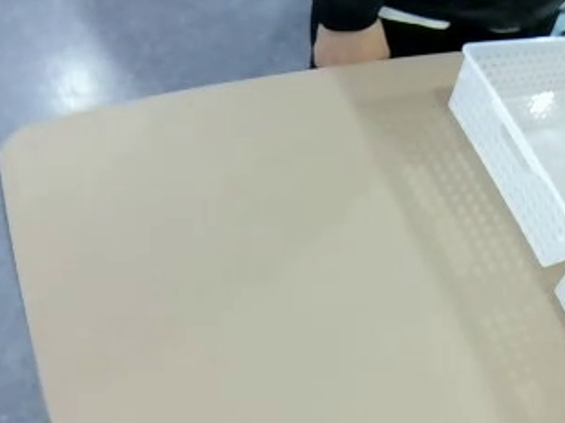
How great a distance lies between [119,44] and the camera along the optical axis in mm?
1884

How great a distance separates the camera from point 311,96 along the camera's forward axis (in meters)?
0.622

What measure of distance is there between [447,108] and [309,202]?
0.625ft

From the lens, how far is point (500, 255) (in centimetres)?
56.0

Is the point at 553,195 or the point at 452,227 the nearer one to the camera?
the point at 553,195

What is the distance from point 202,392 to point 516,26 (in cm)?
61.5

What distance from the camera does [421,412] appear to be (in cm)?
47.0

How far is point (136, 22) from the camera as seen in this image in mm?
1943

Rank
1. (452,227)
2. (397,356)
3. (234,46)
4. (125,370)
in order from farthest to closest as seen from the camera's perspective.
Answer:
(234,46)
(452,227)
(397,356)
(125,370)

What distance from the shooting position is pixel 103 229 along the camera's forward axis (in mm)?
514

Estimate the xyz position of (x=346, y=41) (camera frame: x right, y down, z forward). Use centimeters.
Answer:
(6.6, -18.2, 69.1)

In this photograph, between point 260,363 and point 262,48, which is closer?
point 260,363

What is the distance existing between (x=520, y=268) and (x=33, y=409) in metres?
1.092

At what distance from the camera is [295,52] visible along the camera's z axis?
1.965 m

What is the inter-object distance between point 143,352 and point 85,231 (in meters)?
0.112

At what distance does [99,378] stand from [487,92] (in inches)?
15.75

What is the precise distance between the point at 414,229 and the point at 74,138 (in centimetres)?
30.4

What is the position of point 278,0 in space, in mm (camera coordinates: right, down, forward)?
(-16, -684, 2086)

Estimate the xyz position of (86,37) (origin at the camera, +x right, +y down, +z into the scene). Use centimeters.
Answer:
(-58.3, -52.7, 189.0)

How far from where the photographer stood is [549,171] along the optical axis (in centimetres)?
62.0

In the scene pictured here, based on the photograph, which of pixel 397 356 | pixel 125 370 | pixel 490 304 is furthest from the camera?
pixel 490 304

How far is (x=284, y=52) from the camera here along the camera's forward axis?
6.424 feet

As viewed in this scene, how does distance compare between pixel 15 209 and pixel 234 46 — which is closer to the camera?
pixel 15 209
